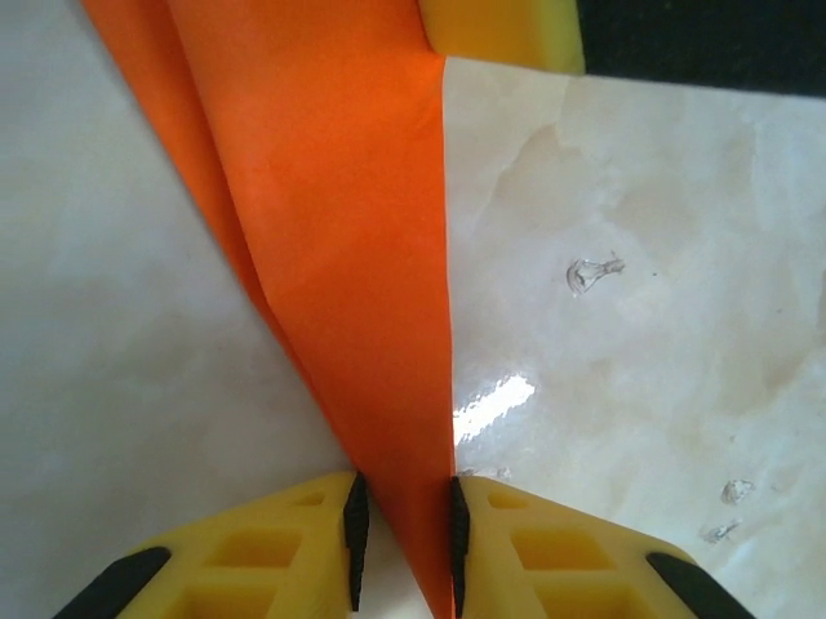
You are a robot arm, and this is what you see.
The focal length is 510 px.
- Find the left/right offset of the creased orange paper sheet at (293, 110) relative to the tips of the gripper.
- Left by 19 millimetres
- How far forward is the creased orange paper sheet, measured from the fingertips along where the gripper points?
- 19 millimetres
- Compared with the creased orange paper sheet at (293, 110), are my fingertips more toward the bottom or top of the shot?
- Bottom
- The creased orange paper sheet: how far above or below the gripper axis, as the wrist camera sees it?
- Up by 66 millimetres
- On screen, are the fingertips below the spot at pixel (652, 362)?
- Yes
